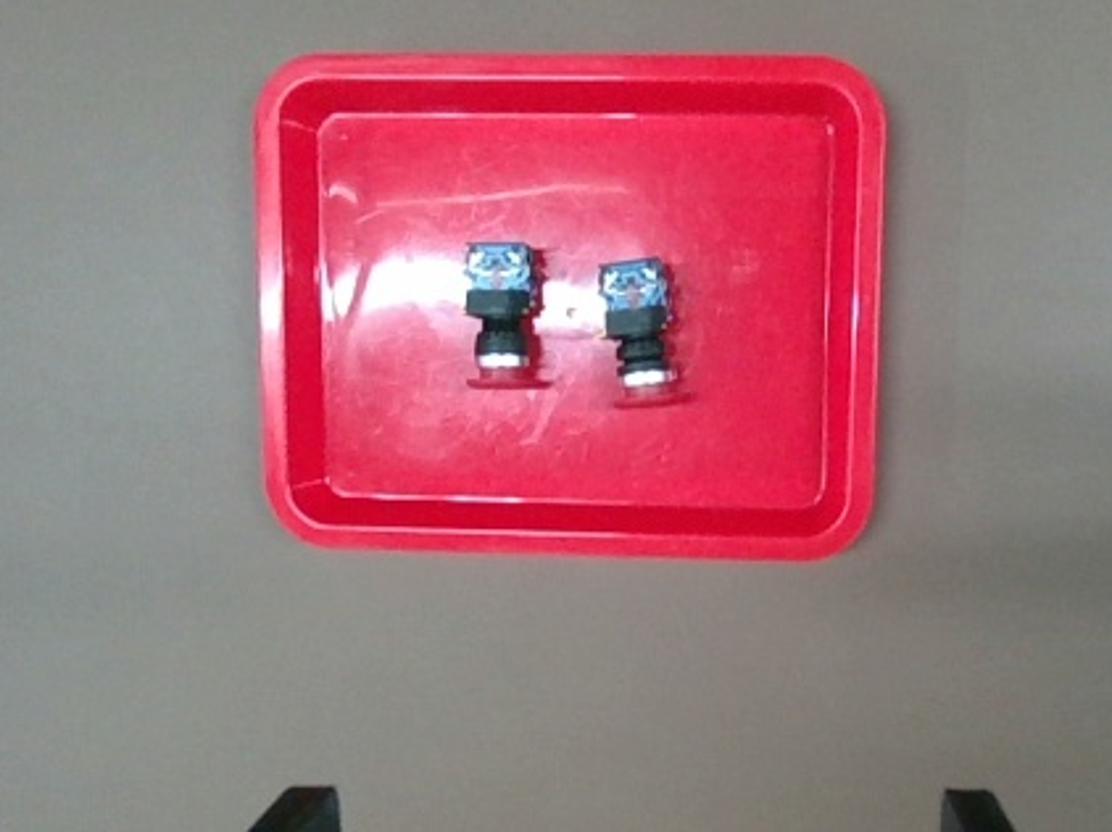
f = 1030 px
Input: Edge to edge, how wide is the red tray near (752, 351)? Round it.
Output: approx. 13 in
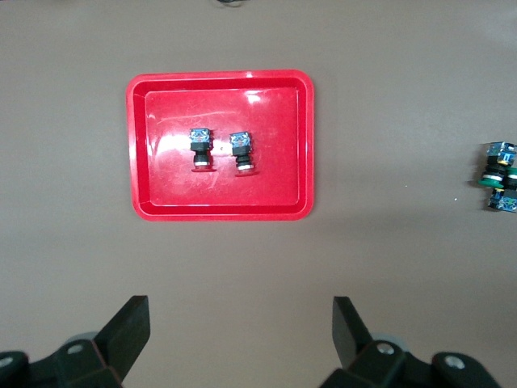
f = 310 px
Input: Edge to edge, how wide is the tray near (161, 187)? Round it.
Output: approx. 13 in
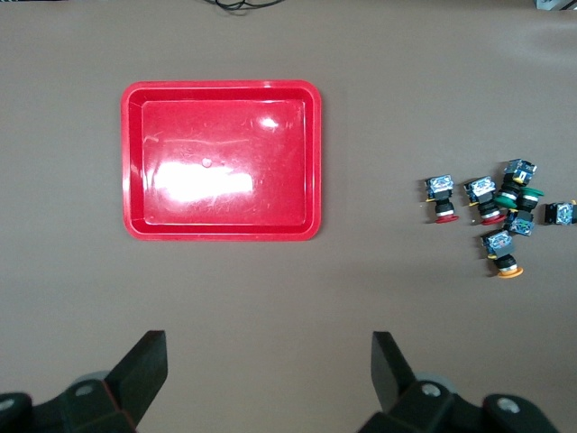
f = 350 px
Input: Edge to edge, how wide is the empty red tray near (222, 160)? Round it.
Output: approx. 13 in
